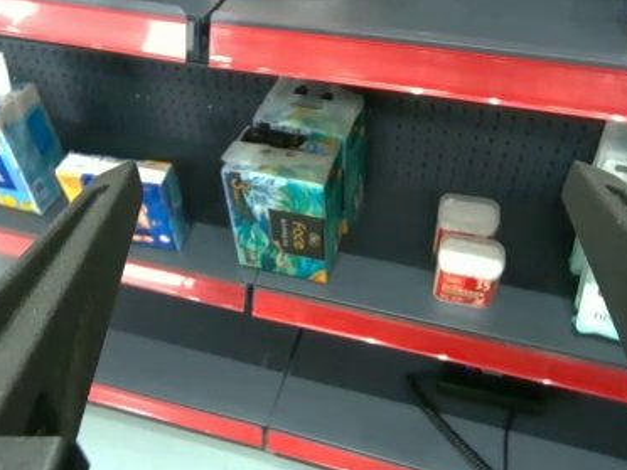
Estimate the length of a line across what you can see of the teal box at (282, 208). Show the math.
Real span: about 19.3 cm
Endpoints: (282, 132), (282, 272)
Apparent span = 272 - 132 = 140 px
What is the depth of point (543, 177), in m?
0.83
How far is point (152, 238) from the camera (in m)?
0.79
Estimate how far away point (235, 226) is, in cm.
72.7
